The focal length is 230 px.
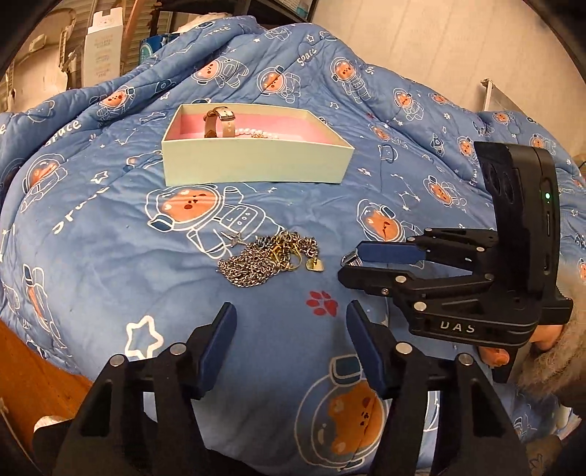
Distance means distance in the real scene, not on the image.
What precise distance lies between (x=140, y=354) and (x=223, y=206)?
132mm

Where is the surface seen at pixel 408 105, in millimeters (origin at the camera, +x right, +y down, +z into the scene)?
(319, -388, 467)

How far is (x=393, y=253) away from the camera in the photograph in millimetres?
170

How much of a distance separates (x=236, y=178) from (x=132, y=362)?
186 millimetres

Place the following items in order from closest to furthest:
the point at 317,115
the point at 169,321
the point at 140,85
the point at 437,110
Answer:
the point at 169,321
the point at 140,85
the point at 317,115
the point at 437,110

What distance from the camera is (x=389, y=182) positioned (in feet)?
1.038

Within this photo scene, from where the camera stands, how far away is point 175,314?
0.110 meters

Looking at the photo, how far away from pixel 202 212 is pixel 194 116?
19.8cm

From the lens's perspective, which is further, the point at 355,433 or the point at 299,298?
the point at 299,298

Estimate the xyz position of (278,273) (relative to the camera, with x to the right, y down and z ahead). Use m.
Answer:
(-0.009, 0.018, 0.152)

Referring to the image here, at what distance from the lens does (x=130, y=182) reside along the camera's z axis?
175 mm

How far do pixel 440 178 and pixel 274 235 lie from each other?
40.1 cm

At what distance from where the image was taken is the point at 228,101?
1.250 ft

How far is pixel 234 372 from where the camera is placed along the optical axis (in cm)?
10.1

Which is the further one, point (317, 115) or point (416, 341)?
point (317, 115)

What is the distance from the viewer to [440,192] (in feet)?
1.151

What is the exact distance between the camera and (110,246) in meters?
0.123

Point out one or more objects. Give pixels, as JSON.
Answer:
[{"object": "wooden floor", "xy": [29, 359]}]
